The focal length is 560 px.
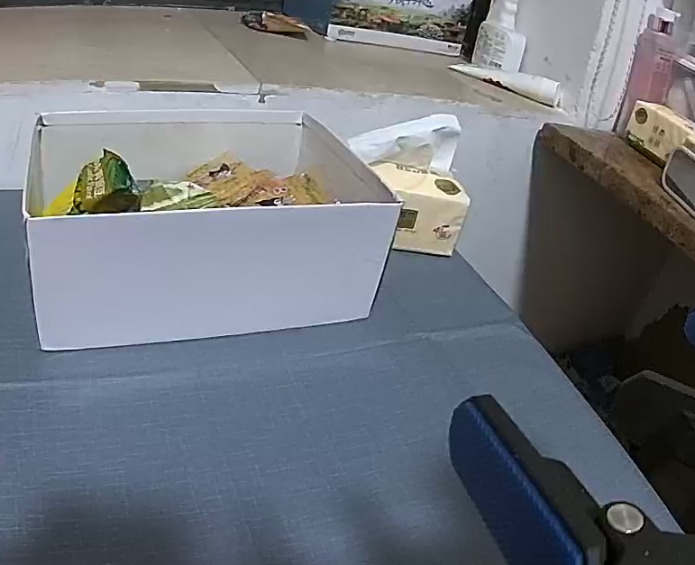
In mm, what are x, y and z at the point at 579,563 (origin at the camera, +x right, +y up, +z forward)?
(39, -44, 74)

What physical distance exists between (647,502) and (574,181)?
669 millimetres

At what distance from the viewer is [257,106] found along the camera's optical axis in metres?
0.623

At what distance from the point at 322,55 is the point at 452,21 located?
13.98 inches

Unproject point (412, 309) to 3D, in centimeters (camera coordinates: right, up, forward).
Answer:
(6.3, -2.6, 53.6)

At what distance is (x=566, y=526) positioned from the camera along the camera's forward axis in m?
0.080

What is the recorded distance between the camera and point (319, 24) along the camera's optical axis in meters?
0.927

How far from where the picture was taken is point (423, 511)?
1.161 ft

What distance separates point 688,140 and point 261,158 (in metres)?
0.637

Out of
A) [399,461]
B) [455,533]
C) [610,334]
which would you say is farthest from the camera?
[610,334]

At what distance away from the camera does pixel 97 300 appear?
36.9 cm

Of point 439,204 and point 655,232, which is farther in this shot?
point 655,232

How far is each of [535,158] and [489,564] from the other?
0.692 m

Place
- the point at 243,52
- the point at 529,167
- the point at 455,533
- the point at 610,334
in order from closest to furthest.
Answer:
the point at 455,533 < the point at 243,52 < the point at 529,167 < the point at 610,334

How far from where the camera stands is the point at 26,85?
487 mm

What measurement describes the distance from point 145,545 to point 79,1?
3.313ft

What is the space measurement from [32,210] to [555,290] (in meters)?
1.022

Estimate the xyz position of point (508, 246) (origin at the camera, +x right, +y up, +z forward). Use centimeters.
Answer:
(29.1, 5.9, 96.3)

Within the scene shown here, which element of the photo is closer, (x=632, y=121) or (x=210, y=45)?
(x=210, y=45)

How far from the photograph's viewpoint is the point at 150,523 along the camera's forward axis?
29.5cm

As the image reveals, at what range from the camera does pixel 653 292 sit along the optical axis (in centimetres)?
133.9

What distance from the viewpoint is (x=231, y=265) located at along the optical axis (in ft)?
1.321

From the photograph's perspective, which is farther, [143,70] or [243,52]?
[243,52]
